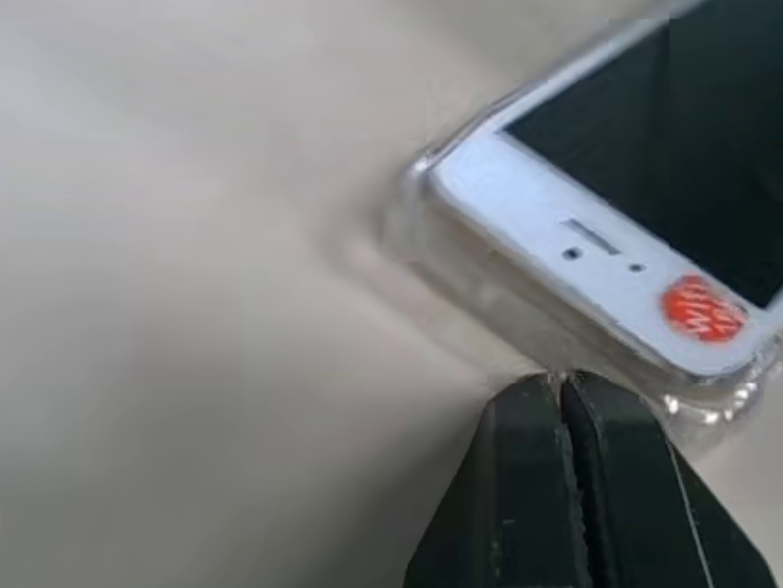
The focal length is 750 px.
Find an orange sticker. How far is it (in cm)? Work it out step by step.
Location: (702, 306)
Opposite edges: (668, 287), (731, 339)
Size in pixels = √((731 - 668)² + (339 - 287)²) = 82 px
True size ≈ 1.2 cm
Distance from the camera = focal length × true size / size in pixels = 750 × 1.2 / 82 = 11.0 cm
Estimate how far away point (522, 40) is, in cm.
14.5
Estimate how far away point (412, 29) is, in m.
0.143
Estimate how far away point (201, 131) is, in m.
0.124
